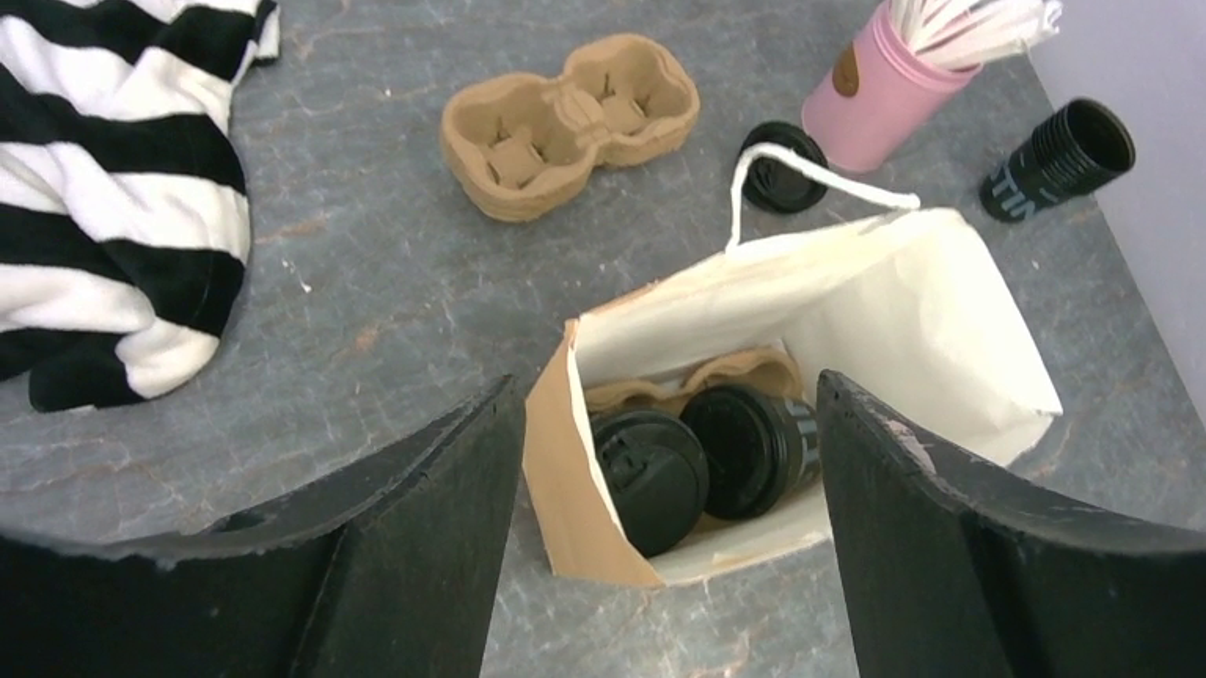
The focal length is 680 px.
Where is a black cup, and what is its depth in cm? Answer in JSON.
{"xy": [1074, 153], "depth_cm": 64.2}
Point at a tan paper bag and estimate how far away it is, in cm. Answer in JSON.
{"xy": [875, 294], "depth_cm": 41.2}
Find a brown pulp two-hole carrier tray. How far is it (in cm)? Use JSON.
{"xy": [534, 127], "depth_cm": 55.7}
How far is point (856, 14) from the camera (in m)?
0.812
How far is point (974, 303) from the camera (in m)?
0.355
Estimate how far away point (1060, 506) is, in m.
0.080
